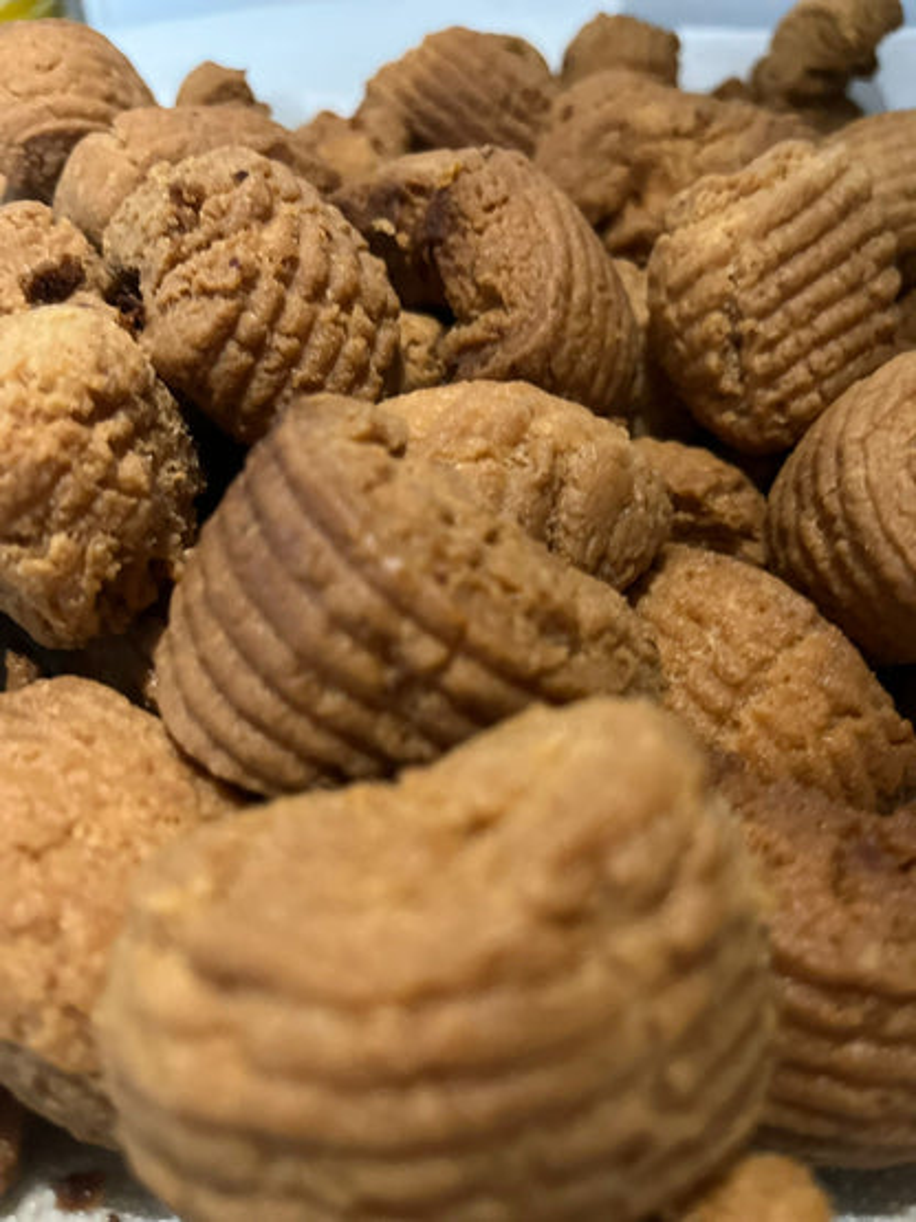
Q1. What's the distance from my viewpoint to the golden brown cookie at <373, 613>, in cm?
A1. 13.0

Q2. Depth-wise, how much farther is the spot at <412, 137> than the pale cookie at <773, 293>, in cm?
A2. 5.5

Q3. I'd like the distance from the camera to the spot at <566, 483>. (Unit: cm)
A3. 15.6

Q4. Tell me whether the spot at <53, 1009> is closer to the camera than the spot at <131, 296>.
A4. yes

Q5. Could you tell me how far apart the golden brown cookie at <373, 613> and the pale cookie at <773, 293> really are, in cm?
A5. 6.5

